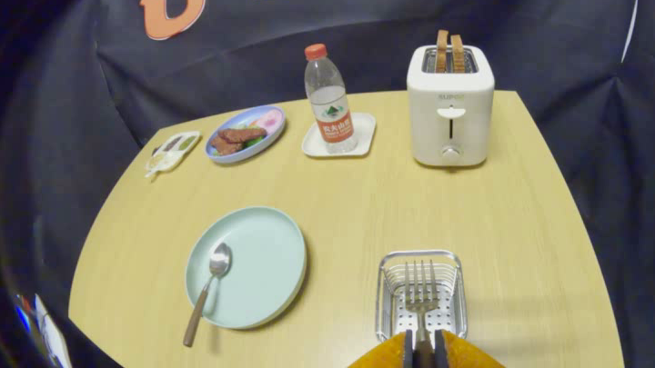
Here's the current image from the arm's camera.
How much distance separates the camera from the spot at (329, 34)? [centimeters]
Estimated at 71.4 centimeters.
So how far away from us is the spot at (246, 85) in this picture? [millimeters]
Estimated at 886 millimeters.
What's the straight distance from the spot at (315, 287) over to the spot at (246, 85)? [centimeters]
~78.5 centimeters
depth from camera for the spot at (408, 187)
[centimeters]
Roughly 43.7 centimeters.
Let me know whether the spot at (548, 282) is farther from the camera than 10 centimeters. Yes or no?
yes
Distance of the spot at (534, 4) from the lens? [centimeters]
I'd say 47.7 centimeters.
